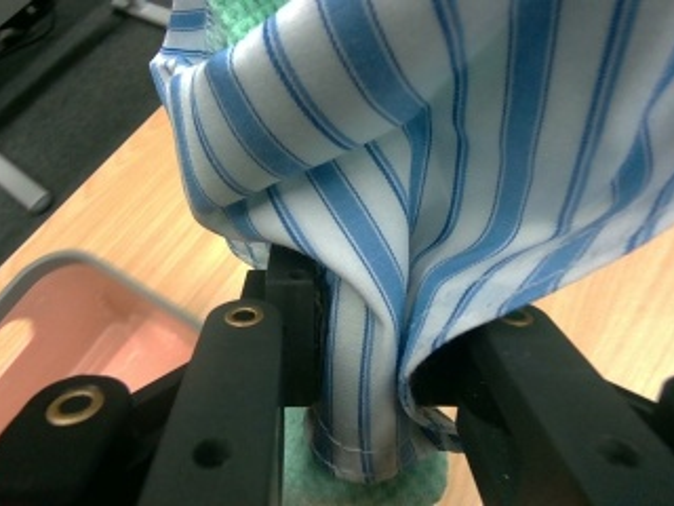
(1) How far back from the lens is the spot at (26, 108)? A rough figure will do.
Solution: Approx. 1.5 m.
(2) Estimate the camera's range to the spot at (93, 102). A rough figure will do.
Solution: Approx. 1.4 m.
(3) What is the depth value of the spot at (43, 176)? A rough figure will do.
Solution: Approx. 1.3 m.
